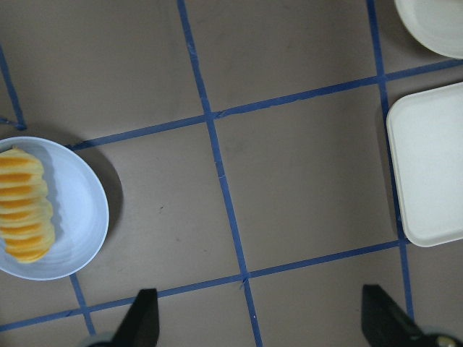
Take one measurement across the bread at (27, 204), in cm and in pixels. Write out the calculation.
Real size ≈ 14.7 cm
Edges: (27, 153), (27, 263)
Size in pixels = 263 − 153 = 110 px
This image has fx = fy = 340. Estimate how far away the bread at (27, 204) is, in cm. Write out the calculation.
Distance from the camera = focal length × real size / size in pixels = 340 × 14.7 / 110 = 45.4 cm
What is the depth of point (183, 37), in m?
0.435
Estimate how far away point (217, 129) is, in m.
0.459
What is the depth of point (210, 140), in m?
0.462
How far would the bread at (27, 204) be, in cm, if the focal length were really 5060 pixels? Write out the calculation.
Distance from the camera = focal length × real size / size in pixels = 5060 × 14.7 / 110 = 676.2 cm
